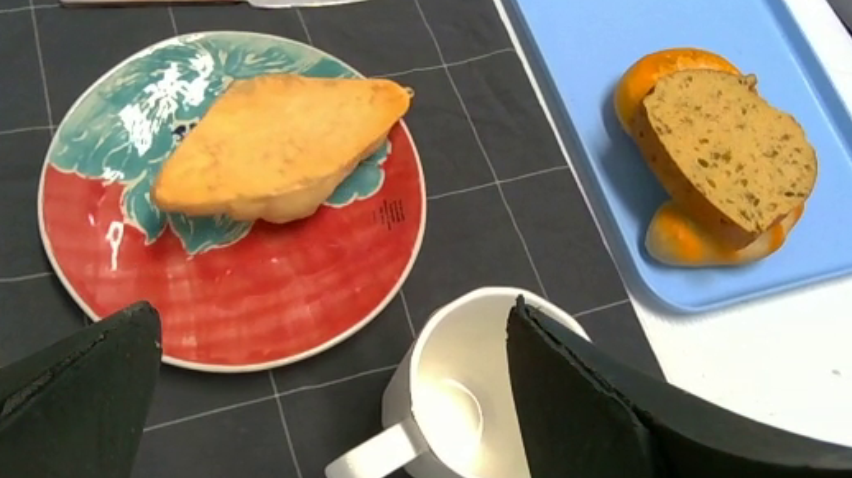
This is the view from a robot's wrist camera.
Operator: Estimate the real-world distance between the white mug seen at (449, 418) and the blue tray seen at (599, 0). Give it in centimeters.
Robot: 34.9 cm
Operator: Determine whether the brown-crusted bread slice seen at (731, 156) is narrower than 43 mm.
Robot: no
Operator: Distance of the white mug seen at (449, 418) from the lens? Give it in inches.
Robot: 13.7 in
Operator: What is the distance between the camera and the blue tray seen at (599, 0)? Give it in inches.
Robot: 19.6 in
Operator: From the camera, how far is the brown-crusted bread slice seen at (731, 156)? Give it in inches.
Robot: 15.1 in
